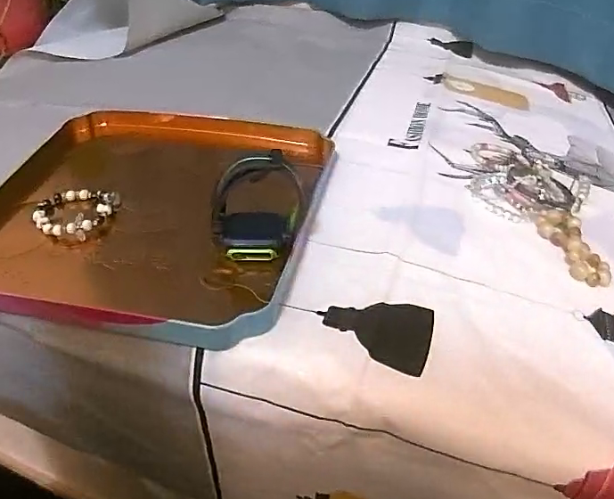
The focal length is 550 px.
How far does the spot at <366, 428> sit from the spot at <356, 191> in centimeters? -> 20.6
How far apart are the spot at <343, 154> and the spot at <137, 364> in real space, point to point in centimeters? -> 26.1
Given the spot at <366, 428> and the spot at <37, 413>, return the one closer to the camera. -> spot at <366, 428>
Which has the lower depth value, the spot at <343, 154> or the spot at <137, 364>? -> spot at <137, 364>
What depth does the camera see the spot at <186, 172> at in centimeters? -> 44.6
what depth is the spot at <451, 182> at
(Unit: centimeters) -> 45.5
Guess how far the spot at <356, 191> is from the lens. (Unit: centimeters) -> 43.1
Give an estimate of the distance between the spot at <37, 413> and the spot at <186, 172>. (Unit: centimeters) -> 24.6
